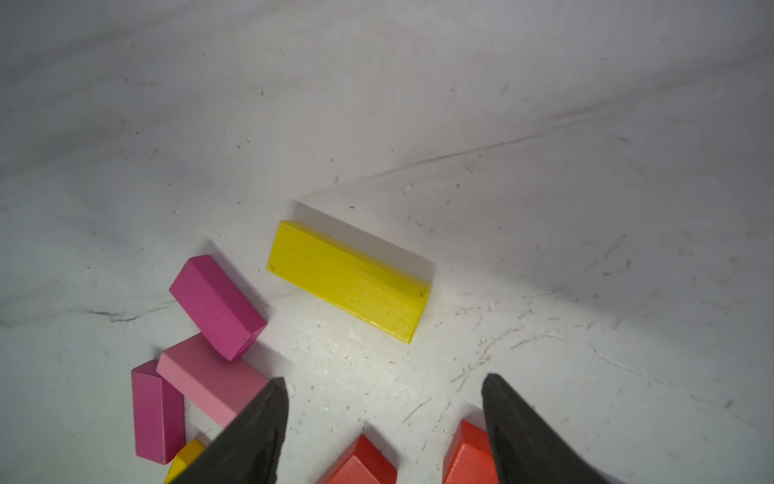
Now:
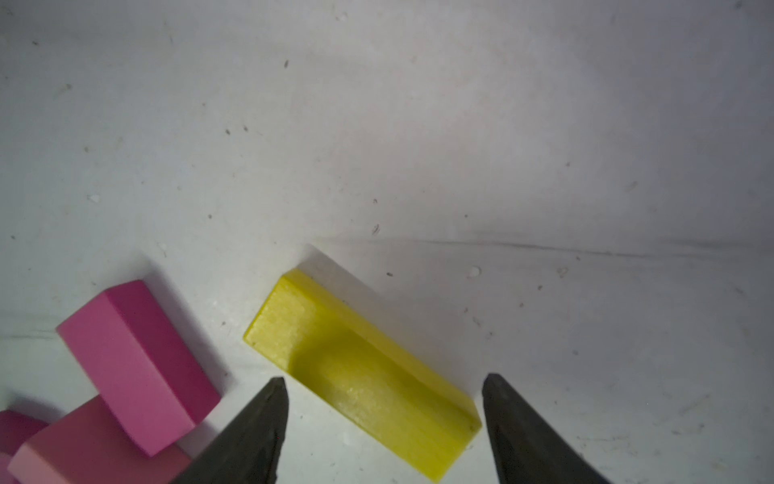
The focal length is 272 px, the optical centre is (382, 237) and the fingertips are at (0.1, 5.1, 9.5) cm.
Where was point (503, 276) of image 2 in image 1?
[429, 185]
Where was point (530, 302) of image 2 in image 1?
[453, 198]
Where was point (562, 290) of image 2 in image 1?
[474, 182]
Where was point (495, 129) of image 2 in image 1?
[396, 85]
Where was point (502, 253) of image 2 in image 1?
[424, 168]
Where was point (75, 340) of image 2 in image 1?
[179, 293]
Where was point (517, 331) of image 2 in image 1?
[449, 223]
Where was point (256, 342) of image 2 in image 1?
[275, 267]
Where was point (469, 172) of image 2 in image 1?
[386, 120]
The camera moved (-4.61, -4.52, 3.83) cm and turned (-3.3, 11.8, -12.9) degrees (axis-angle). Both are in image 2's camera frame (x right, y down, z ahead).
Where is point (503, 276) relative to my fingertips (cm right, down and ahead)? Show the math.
In image 1: (429, 185)
Lens distortion: small
With the camera's turn undone = (429, 185) rotated by (3.3, -11.8, 12.9) degrees = (385, 175)
Parallax in x = 385 - 503 = -118 px
Pixels from centre = 385 - 382 = 3 px
Depth = (focal length * move right - pixels from centre * move ahead) / parallax = (272 * (-4.61) - 3 * 3.83) / (-118) = (-1253.92 - 11.49) / (-118) = -1265.41 / (-118) = 10.7 cm
Right of the camera = (x - centre x) * depth / focal length = (503 - 382) * 10.7 / 272 = 4.8 cm
Down from the camera = (y - centre y) * depth / focal length = (276 - 237) * 10.7 / 272 = 1.5 cm
Offset = (right, down, depth) - fingertips = (4.8, 1.5, 10.7) - (0.1, 5.1, 9.5) = (4.7, -3.6, 1.2) cm
Is that point where the fingertips would close? no
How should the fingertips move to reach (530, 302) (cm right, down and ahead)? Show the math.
In image 1: (453, 198)
Lens distortion: small
With the camera's turn undone = (453, 198) rotated by (3.3, -11.8, 12.9) degrees = (405, 194)
Parallax in x = 405 - 530 = -125 px
Pixels from centre = 405 - 382 = 23 px
Depth = (focal length * move right - pixels from centre * move ahead) / parallax = (272 * (-4.61) - 23 * 3.83) / (-125) = (-1253.92 - 88.09) / (-125) = -1342.01 / (-125) = 10.7 cm
Right of the camera ≈ 5.9 cm
Down from the camera ≈ 2.4 cm
Offset = (right, down, depth) - fingertips = (5.9, 2.4, 10.7) - (0.1, 5.1, 9.5) = (5.8, -2.7, 1.2) cm
Is that point where the fingertips would close? no
